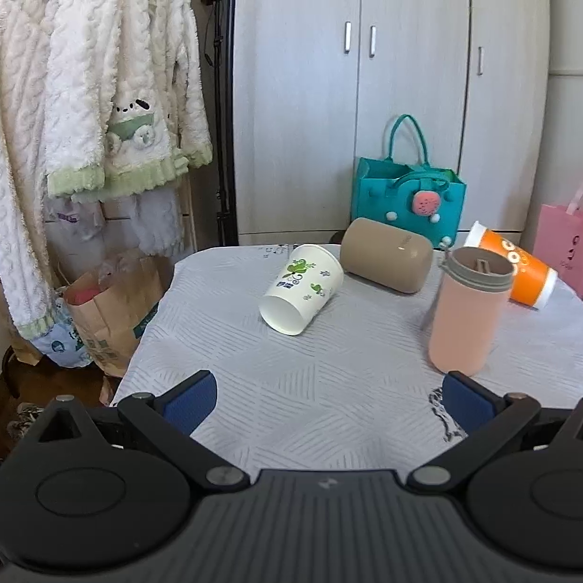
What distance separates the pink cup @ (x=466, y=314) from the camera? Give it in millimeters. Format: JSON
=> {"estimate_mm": 279}
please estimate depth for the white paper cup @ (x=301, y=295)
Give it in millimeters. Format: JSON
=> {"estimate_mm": 345}
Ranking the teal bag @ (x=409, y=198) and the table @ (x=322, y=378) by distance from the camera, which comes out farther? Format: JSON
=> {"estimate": "teal bag"}
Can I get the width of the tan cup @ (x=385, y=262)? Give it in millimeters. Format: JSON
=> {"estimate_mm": 75}
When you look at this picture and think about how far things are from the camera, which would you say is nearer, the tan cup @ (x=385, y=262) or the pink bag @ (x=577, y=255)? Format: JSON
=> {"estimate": "tan cup"}
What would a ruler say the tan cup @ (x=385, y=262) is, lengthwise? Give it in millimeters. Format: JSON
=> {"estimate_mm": 117}
